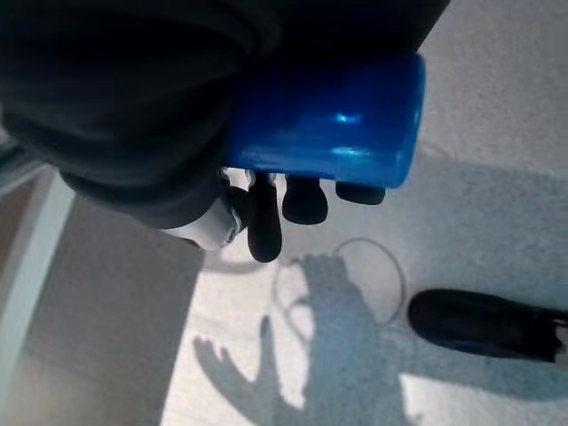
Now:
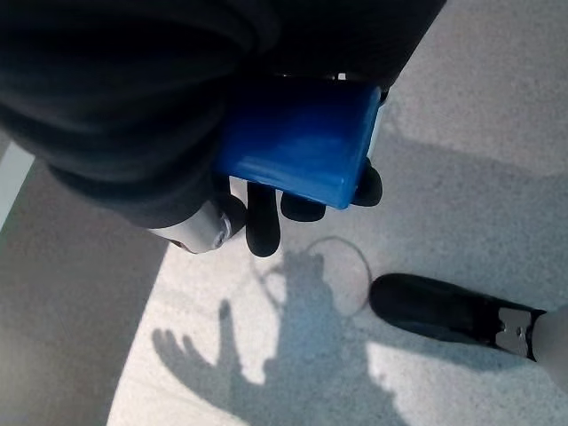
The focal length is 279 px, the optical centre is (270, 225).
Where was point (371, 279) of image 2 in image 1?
[406, 295]
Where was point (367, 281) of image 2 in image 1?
[403, 295]
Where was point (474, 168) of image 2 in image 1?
[505, 171]
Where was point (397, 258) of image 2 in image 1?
[432, 273]
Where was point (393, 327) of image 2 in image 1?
[436, 345]
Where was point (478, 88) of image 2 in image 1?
[500, 87]
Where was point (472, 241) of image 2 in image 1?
[512, 249]
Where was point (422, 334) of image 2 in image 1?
[467, 352]
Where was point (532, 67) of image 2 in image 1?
[555, 61]
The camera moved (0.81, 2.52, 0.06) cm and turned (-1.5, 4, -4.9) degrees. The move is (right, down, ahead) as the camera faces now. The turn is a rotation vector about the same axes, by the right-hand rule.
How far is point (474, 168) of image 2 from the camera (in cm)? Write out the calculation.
Match in image 1: (505, 171)
Lens distortion: small
Corrected for the turn = (505, 171) rotated by (1.5, -4, 4.9) degrees = (478, 185)
Shift in y = 185 − 168 = 17 px
Pixels from centre = 185 − 225 = -40 px
Depth = (focal length × move down − pixels from centre × move ahead) ÷ shift = (279 × 2.52 − (-40) × 0.06) ÷ 17 = (703.08 − (-2.4)) ÷ 17 = 705.48 ÷ 17 = 41.5 cm
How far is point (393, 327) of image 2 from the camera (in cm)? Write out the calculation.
Match in image 1: (436, 345)
Lens distortion: small
Corrected for the turn = (436, 345) rotated by (1.5, -4, 4.9) degrees = (399, 345)
Shift in y = 345 − 327 = 18 px
Pixels from centre = 345 − 225 = 120 px
Depth = (focal length × move down − pixels from centre × move ahead) ÷ shift = (279 × 2.52 − 120 × 0.06) ÷ 18 = (703.08 − 7.2) ÷ 18 = 695.88 ÷ 18 = 38.7 cm
